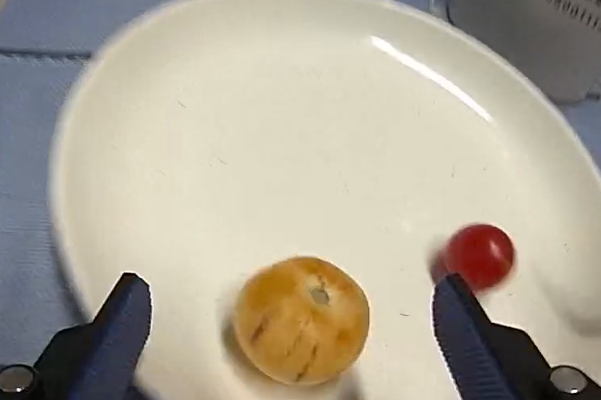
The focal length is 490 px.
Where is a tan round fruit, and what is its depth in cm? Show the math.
Location: (302, 320)
Edges: (247, 279), (354, 363)
Apparent size = sqrt((354 - 247)**2 + (363 - 279)**2) = 136 px
Actual size ~ 4.1 cm
Distance from the camera = focal length * actual size / apparent size = 490 * 4.1 / 136 = 14.8 cm
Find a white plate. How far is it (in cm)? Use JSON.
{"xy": [338, 128], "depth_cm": 24.3}
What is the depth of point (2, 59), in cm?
22.5
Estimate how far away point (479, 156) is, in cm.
25.6
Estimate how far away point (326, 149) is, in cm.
23.2
